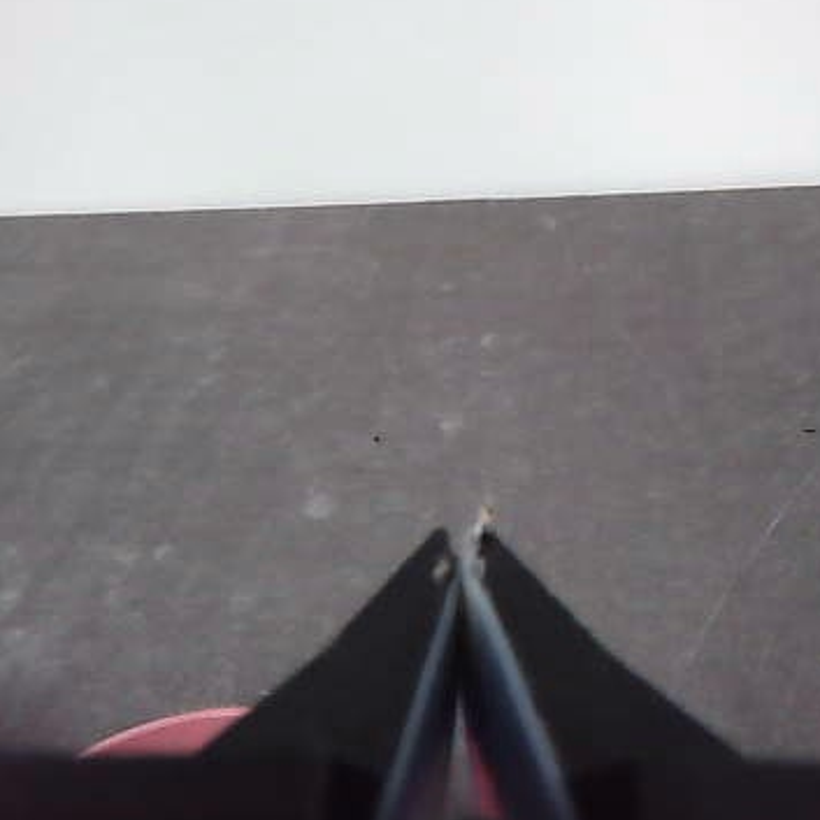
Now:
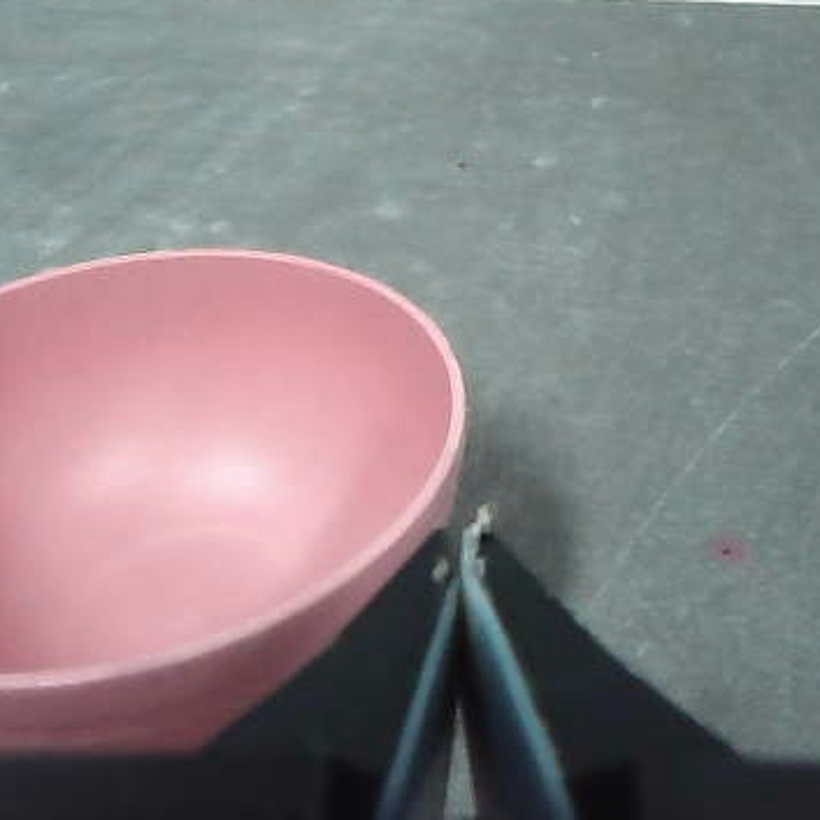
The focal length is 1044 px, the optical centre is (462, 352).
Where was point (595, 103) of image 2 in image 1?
[486, 342]
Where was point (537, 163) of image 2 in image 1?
[445, 428]
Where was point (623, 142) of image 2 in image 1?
[517, 393]
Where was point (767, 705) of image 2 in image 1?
out of view
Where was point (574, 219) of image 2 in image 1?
[488, 498]
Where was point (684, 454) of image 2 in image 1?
hidden
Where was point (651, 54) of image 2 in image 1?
[527, 272]
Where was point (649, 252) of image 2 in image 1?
[558, 532]
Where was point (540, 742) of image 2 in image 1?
on the gripper
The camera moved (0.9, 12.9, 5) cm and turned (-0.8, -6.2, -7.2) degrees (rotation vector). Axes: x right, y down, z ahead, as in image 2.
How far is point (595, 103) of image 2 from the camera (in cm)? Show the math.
Same point in image 1: (486, 342)
Lens distortion: small
Without the rotation = (486, 342) rotated by (0.8, 6.2, 7.2) degrees = (601, 338)
Disparity in y = 338 - 103 = 235 px
Pixels from centre = 338 - 352 = -14 px
Depth = (focal length * move down - pixels from centre * move ahead) / disparity = (1044 * 12.9 - (-14) * 5) / 235 = (13467.6 - (-70)) / 235 = 13537.6 / 235 = 57.6 cm
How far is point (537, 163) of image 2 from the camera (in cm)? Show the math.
Same point in image 1: (445, 428)
Lens distortion: small
Without the rotation = (445, 428) rotated by (0.8, 6.2, 7.2) degrees = (549, 418)
Disparity in y = 418 - 163 = 255 px
Pixels from centre = 418 - 352 = 66 px
Depth = (focal length * move down - pixels from centre * move ahead) / disparity = (1044 * 12.9 - 66 * 5) / 255 = (13467.6 - 330) / 255 = 13137.6 / 255 = 51.5 cm
